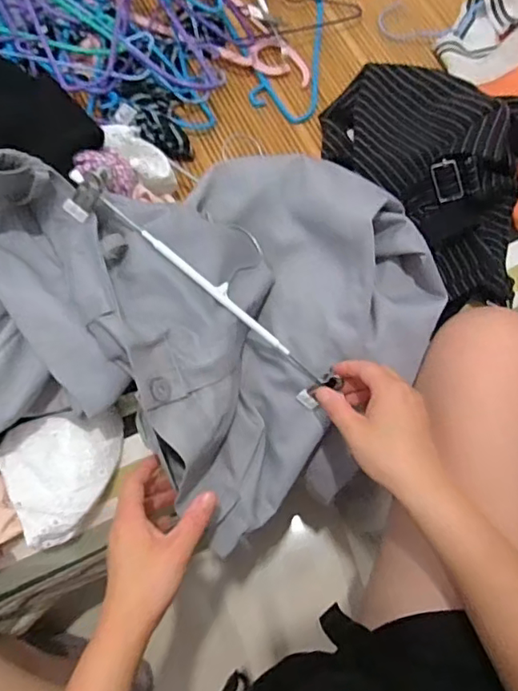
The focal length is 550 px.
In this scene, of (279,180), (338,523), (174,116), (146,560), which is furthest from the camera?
(338,523)

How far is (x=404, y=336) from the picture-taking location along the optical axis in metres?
0.519

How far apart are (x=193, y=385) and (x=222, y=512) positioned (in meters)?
0.131

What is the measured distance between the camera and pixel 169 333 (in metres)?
0.473

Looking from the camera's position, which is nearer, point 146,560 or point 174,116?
point 146,560

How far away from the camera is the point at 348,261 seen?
50.9 cm

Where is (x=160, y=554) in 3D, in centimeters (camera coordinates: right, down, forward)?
(-7.7, 16.3, 42.9)

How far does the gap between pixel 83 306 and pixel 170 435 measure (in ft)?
0.412

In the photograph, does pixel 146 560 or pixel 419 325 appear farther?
pixel 419 325

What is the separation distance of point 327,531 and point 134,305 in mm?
590

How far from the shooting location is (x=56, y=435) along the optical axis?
52.4cm

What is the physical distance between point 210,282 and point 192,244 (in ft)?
0.120

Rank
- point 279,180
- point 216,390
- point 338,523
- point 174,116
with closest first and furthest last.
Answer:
point 216,390 < point 279,180 < point 174,116 < point 338,523

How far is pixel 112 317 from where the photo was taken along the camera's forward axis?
17.39 inches

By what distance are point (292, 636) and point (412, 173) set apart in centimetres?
70.1

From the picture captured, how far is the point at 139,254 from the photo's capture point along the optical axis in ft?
1.578

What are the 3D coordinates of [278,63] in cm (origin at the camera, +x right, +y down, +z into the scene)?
(2.5, -35.2, 71.0)

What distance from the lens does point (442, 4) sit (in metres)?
0.743

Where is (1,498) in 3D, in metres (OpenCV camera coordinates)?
(-0.243, 0.144, 0.526)

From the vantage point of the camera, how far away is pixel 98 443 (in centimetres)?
53.1

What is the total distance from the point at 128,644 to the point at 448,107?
0.565m

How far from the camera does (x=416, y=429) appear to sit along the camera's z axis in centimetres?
42.8
